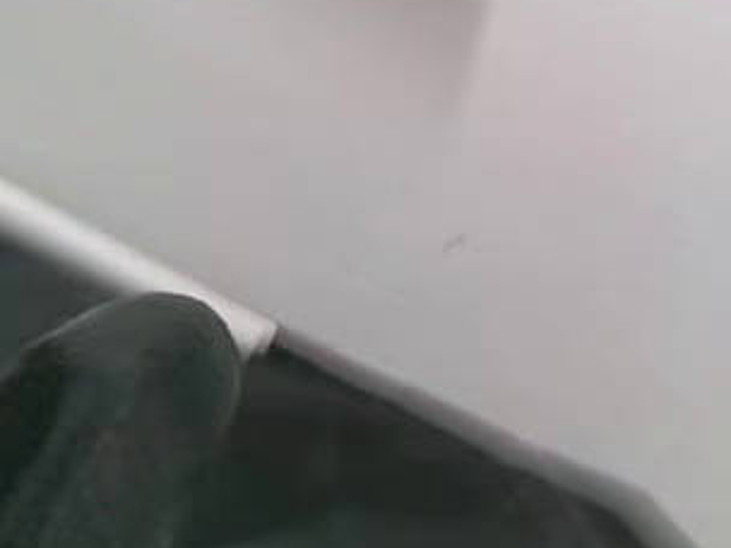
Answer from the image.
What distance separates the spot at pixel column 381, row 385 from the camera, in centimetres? 57.2 centimeters.
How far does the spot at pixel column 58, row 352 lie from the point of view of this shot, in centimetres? 7.9 centimeters.
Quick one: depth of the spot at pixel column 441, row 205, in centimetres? 56.7 centimeters.
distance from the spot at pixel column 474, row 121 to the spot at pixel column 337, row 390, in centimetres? 17.5 centimeters.
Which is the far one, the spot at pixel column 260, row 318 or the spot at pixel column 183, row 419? The spot at pixel column 260, row 318.
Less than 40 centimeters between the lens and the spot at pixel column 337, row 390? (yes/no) No.
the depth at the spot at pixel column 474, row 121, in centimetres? 56.0 centimeters.
